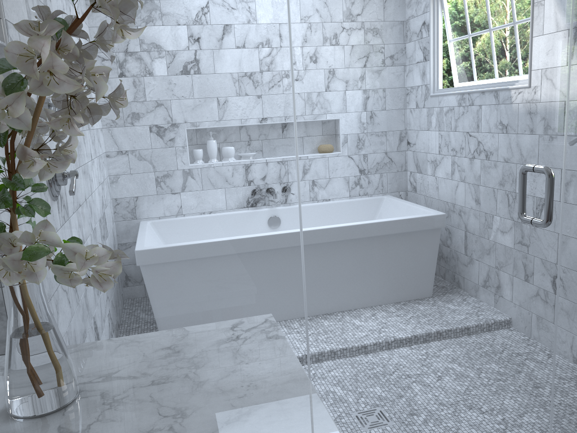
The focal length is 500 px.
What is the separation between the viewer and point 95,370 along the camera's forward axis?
1011mm

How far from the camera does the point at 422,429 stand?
3091mm

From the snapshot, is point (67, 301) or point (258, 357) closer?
point (258, 357)

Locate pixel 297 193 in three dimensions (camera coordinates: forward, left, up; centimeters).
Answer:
(526, -9, 24)

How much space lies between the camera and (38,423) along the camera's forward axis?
84 cm

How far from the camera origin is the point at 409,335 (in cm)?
383

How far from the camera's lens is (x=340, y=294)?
429 cm

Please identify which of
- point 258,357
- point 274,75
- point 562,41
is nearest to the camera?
point 258,357

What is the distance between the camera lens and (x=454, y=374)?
3505 mm

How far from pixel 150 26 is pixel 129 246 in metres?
2.48

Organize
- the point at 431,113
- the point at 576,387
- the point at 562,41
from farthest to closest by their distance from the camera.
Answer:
the point at 431,113, the point at 562,41, the point at 576,387

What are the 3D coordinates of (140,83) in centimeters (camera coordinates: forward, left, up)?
(554, 164, 148)

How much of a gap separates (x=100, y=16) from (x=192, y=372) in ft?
18.4

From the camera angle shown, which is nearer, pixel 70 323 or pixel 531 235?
pixel 70 323

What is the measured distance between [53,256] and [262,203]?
84.4 inches

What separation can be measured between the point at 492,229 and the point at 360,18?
9.43ft

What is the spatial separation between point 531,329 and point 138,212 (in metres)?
3.88

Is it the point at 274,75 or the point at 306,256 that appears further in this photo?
the point at 274,75

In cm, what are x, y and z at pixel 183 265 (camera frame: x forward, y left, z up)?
(448, 94, -44)

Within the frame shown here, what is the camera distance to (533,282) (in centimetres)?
398

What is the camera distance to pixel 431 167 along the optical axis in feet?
16.6

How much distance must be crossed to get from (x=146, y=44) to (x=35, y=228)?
531 cm

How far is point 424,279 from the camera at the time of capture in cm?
439
